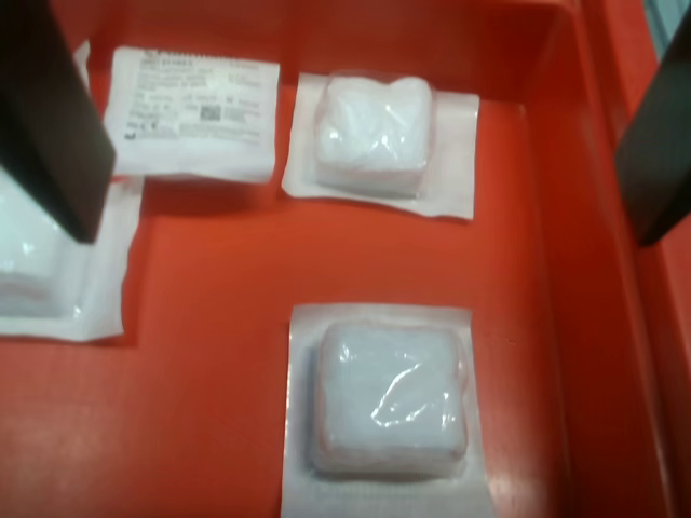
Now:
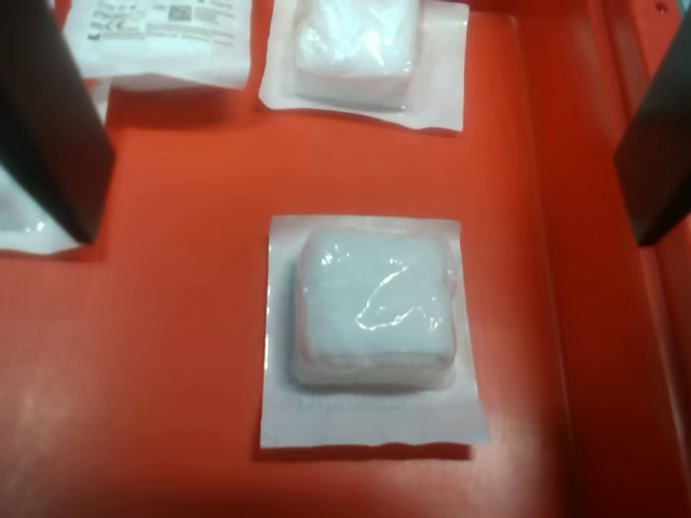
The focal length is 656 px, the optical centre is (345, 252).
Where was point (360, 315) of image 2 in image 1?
[375, 411]
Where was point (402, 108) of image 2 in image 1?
[416, 196]
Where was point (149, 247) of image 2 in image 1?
[178, 334]
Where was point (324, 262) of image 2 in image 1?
[342, 359]
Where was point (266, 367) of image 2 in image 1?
[285, 453]
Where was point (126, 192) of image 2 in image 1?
[157, 279]
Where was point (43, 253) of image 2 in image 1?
[79, 339]
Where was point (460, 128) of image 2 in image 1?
[471, 216]
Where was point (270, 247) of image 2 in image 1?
[291, 335]
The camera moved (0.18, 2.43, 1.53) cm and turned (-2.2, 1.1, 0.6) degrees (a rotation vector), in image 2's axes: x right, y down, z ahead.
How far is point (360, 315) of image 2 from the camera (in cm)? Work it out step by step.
Match in image 1: (375, 411)
Lens distortion: small
Corrected for the turn = (375, 411) rotated by (2.2, -1.1, -0.6) degrees = (364, 384)
Parallax in y = 384 - 315 = 69 px
Pixels from centre = 384 - 252 = 132 px
Depth = (focal length * move down - pixels from centre * move ahead) / parallax = (656 * 2.43 - 132 * 1.53) / 69 = (1594.08 - 201.96) / 69 = 1392.12 / 69 = 20.2 cm
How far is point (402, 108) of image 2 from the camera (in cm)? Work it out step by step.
Match in image 1: (416, 196)
Lens distortion: small
Corrected for the turn = (416, 196) rotated by (2.2, -1.1, -0.6) degrees = (403, 170)
Parallax in y = 170 - 108 = 62 px
Pixels from centre = 170 - 252 = -82 px
Depth = (focal length * move down - pixels from centre * move ahead) / parallax = (656 * 2.43 - (-82) * 1.53) / 62 = (1594.08 - (-125.46)) / 62 = 1719.54 / 62 = 27.7 cm
